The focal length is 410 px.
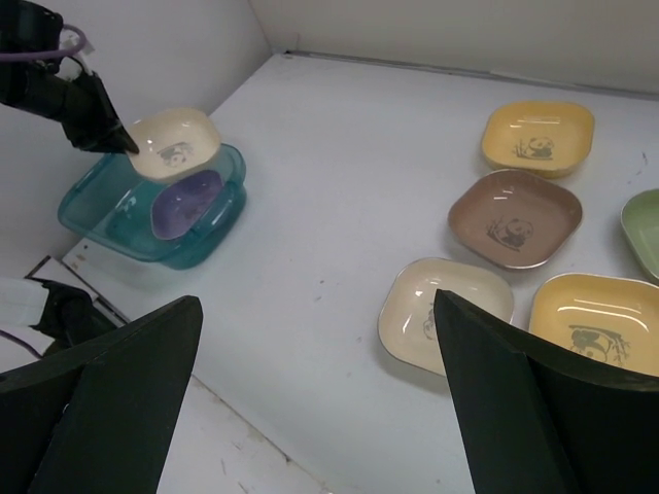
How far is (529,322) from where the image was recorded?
0.467m

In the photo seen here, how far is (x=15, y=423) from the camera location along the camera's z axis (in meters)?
0.062

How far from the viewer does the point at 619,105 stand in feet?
2.014

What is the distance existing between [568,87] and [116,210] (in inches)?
34.48

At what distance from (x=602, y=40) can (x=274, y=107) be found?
604mm

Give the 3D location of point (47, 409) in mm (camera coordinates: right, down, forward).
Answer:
(-49, 27, 69)

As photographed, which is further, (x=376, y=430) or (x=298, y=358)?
(x=298, y=358)

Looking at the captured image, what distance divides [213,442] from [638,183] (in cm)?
63.7

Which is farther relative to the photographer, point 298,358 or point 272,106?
point 272,106

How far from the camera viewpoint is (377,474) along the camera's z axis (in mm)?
426

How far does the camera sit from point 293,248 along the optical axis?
0.638 metres

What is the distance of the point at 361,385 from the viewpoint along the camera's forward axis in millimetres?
484

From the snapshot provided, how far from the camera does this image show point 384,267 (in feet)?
1.867

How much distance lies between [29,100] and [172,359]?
490 mm

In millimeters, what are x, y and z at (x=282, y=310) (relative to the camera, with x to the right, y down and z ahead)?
(-69, 86, 578)

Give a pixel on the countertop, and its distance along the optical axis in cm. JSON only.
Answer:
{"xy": [340, 185], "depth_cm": 68.7}

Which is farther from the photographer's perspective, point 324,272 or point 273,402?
point 324,272

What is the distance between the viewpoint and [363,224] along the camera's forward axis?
2.043 feet
